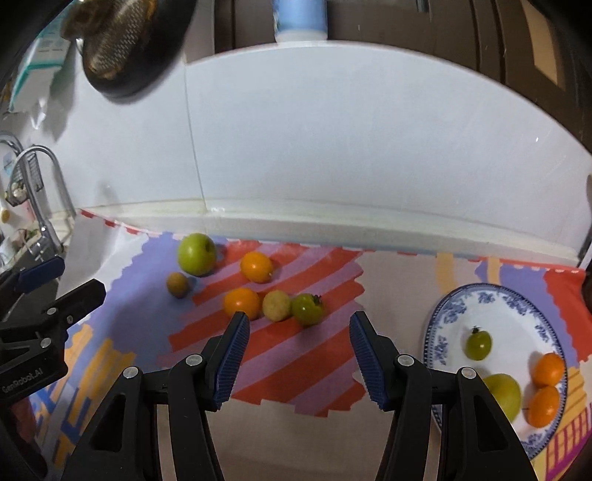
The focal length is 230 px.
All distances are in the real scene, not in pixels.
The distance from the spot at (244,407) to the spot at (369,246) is 214 mm.
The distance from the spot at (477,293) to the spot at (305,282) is 200 mm.
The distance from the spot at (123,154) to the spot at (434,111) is 414 mm.
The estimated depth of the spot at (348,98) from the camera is 180 mm.
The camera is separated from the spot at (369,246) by 263 mm.
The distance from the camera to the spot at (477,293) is 198 mm.
